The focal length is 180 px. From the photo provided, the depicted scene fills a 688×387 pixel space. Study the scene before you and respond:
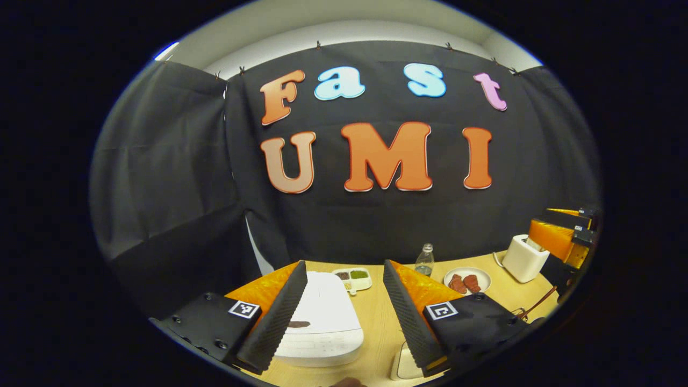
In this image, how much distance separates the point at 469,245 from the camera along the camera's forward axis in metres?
0.609

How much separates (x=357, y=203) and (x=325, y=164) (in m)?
0.234

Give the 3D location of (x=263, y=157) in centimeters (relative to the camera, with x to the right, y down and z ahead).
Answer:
(-44.4, -24.0, 85.5)

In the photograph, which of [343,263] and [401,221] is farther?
[343,263]

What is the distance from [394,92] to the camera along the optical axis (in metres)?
0.571

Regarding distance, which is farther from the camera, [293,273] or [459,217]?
[459,217]

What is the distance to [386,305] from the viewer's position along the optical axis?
0.453 meters

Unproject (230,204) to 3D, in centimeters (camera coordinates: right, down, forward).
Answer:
(-64.4, 5.4, 82.2)

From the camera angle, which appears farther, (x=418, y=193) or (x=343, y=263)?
(x=343, y=263)

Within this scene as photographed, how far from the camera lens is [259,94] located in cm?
76.7

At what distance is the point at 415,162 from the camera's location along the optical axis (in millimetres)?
610

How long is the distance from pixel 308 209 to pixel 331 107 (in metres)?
0.552

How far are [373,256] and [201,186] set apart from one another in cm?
93.2

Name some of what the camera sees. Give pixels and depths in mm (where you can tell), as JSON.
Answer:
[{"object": "plate", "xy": [467, 280], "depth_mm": 450}, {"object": "small sectioned dish", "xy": [352, 278], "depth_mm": 636}, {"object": "toaster", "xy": [522, 258]}, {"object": "cooker", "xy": [321, 322]}, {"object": "thin wooden stick", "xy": [537, 304]}, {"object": "bottle", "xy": [424, 261], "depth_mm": 449}]

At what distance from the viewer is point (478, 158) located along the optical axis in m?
0.537

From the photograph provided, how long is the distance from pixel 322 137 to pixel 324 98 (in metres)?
0.221

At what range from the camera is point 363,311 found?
0.438 m

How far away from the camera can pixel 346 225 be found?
2.532 ft
